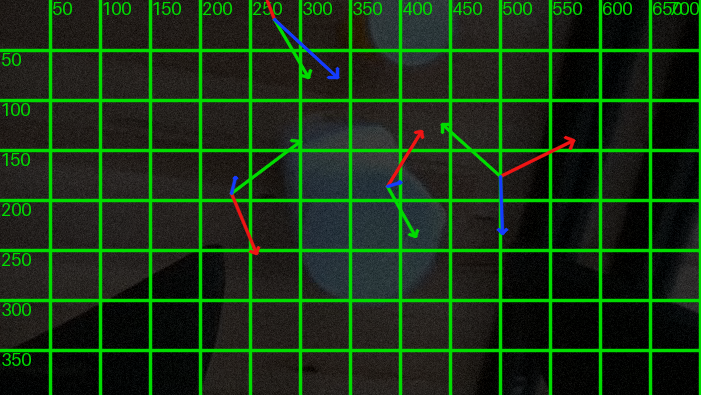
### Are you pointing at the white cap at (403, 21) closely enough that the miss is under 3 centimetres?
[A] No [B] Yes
[A] No

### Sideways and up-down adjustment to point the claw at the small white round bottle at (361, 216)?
0.2 centimetres left; 0.4 centimetres up

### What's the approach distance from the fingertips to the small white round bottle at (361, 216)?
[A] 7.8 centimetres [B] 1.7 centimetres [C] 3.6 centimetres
[B] 1.7 centimetres

